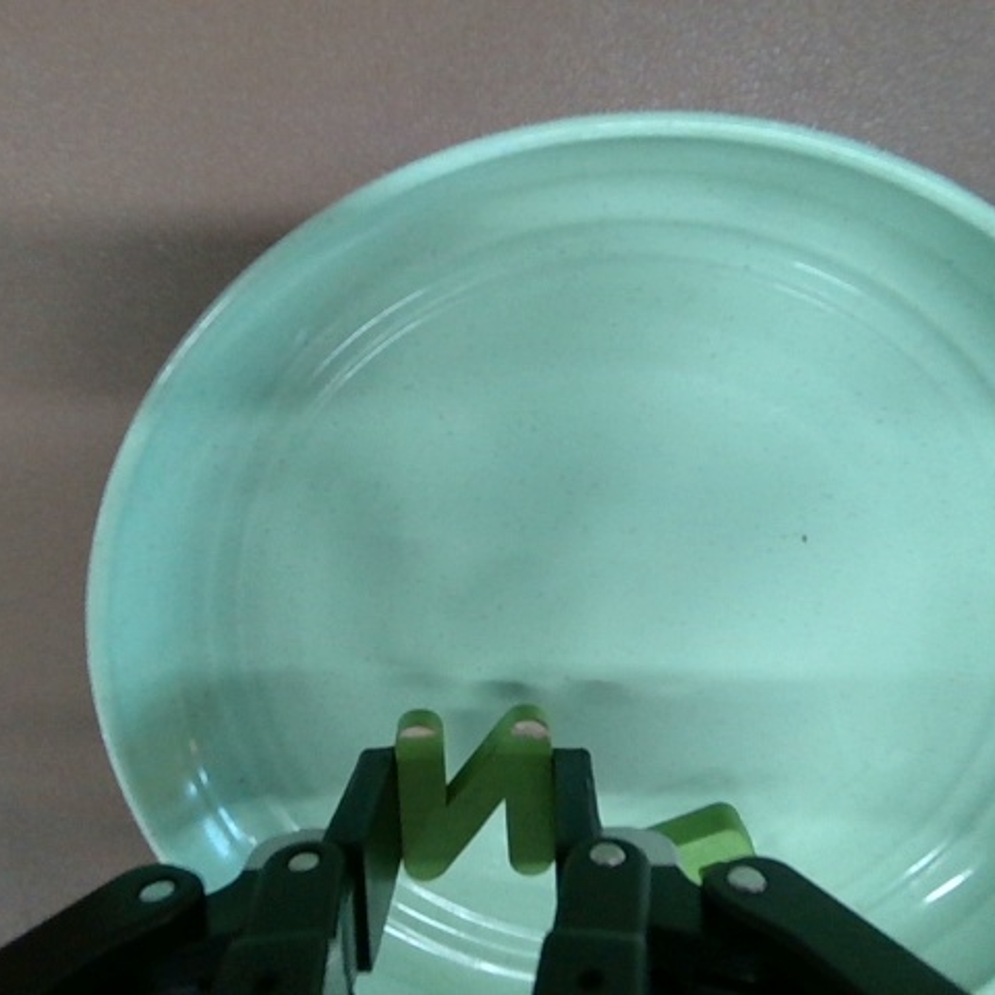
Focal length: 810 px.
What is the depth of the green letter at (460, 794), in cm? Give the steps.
Physical size: about 2.8 cm
Edge pixels: (399, 798), (552, 789)
Apparent size = sqrt((552 - 399)^2 + (798 - 789)^2) = 153 px
Depth = focal length * physical size / apparent size = 810 * 2.8 / 153 = 14.8 cm
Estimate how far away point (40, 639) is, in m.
0.174
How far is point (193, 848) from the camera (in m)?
0.163
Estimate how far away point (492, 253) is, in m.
0.139
